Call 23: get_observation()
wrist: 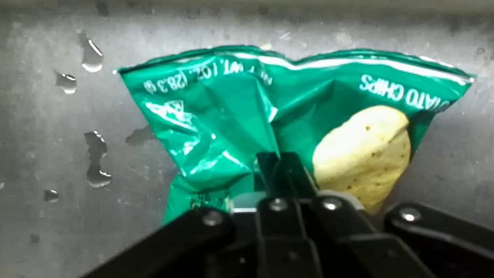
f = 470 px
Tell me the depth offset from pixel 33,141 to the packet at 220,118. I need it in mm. -97
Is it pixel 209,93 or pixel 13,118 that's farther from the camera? pixel 13,118
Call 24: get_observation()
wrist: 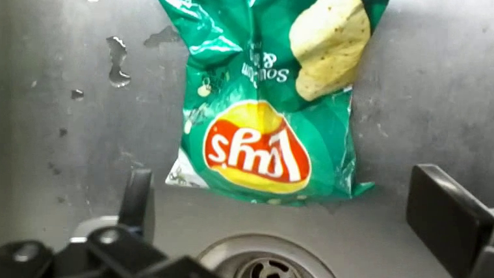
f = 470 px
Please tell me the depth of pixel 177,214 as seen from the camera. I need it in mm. 323
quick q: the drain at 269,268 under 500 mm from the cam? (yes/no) yes
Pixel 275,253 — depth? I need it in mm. 320
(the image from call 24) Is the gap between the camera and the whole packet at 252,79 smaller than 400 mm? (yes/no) yes
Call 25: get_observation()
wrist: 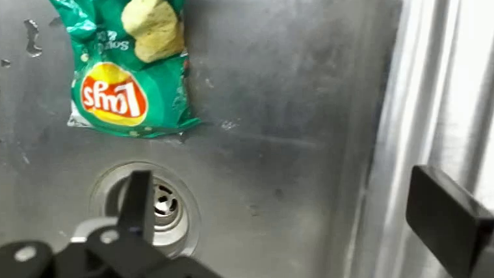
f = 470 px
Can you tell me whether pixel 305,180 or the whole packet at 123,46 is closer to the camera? whole packet at 123,46
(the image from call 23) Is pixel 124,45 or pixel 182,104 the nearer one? pixel 182,104
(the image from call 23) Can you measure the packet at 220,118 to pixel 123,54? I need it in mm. 111
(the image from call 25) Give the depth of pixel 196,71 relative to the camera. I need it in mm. 399
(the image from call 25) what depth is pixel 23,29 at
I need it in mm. 411
